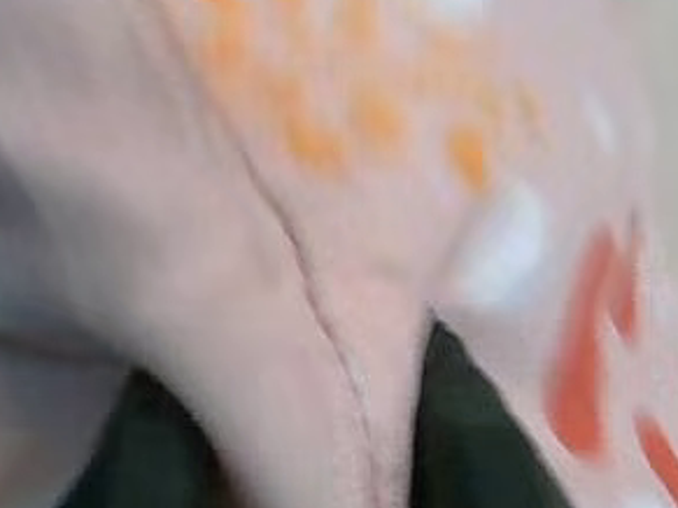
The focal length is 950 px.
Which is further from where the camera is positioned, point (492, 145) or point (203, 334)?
point (492, 145)

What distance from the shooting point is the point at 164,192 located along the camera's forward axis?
94 millimetres

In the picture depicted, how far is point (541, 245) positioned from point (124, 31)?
0.060 m

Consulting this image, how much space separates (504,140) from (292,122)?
0.037 meters

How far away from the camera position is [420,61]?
0.384ft

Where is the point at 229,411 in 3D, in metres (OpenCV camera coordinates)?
(-0.009, 0.013, 0.076)

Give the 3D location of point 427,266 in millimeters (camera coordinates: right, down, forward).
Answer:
(9, 1, 98)

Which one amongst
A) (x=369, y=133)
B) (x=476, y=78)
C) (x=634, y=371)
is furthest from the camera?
(x=634, y=371)

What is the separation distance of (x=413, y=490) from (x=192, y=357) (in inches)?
0.82

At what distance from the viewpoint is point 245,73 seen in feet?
0.331

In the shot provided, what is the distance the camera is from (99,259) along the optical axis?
9.3cm

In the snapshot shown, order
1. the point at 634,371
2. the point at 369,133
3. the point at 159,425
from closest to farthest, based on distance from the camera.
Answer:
1. the point at 159,425
2. the point at 369,133
3. the point at 634,371

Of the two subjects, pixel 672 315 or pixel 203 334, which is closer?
pixel 203 334

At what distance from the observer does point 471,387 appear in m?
0.082

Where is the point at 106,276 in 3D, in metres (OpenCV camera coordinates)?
(-0.023, 0.002, 0.091)

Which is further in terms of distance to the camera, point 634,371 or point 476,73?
point 634,371

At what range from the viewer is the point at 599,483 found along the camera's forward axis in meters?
0.135

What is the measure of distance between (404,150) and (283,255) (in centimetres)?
2.5

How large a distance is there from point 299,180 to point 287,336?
2.0 cm

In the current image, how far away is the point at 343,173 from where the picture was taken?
3.87 inches

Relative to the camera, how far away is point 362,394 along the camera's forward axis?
0.079 meters

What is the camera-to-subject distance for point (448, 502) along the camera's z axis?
0.238 ft

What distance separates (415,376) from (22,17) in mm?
65
